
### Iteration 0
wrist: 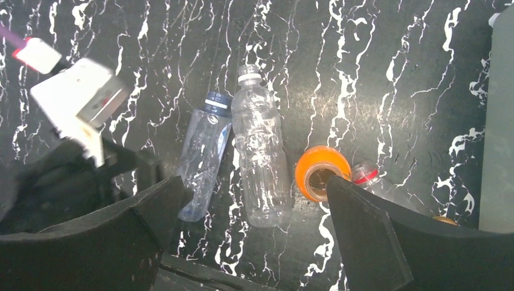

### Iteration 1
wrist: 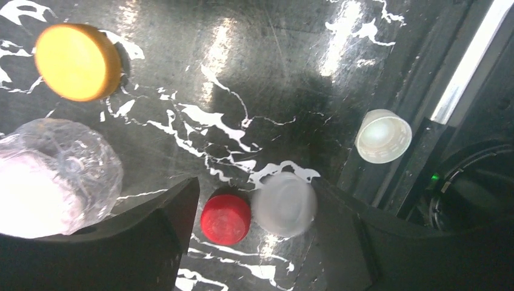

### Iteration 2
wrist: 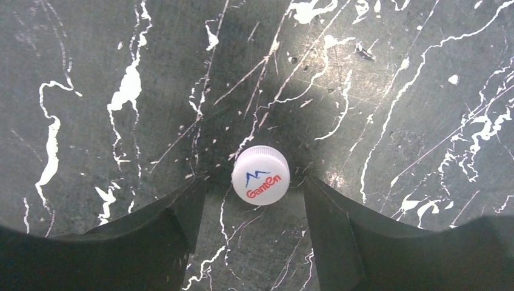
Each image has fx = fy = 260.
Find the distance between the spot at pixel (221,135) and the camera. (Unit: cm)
15 cm
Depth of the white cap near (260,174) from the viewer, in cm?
14 cm
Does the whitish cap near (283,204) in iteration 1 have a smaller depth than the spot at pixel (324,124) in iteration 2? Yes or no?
no
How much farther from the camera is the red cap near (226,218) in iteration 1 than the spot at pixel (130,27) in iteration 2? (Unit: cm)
3 cm
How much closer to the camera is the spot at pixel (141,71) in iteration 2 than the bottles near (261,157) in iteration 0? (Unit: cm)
20 cm
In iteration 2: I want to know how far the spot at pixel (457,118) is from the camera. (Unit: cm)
14 cm
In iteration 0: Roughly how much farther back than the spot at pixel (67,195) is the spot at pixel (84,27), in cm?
23 cm
